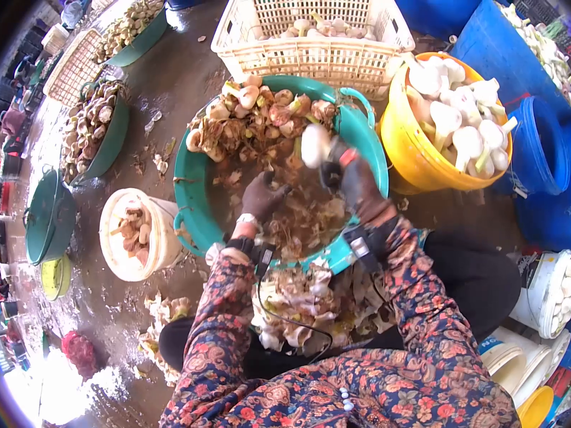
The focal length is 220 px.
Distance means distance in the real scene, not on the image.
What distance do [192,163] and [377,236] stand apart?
516 millimetres

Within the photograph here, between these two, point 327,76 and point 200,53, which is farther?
point 200,53

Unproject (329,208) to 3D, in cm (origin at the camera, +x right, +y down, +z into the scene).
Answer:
(11.7, -1.4, 58.5)

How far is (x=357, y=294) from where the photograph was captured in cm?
56.2

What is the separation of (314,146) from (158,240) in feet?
1.41

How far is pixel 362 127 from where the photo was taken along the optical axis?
19.72 inches

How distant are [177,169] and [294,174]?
323 millimetres

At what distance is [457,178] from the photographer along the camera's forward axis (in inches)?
11.58

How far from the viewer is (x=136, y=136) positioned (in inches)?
29.77

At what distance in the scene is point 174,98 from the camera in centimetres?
74.4

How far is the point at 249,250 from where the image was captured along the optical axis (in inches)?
15.57

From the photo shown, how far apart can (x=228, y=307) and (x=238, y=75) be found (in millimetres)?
583

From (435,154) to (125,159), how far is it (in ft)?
3.59

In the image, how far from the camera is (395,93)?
12.73 inches

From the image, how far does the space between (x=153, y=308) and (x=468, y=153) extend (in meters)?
1.04

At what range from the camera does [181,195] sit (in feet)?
1.75

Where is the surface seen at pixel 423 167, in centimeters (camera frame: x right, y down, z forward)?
(25.7, -8.9, 34.8)

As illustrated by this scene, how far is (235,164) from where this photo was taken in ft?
2.03

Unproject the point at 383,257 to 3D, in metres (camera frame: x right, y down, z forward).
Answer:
(0.138, 0.062, 0.285)

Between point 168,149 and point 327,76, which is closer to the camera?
point 327,76
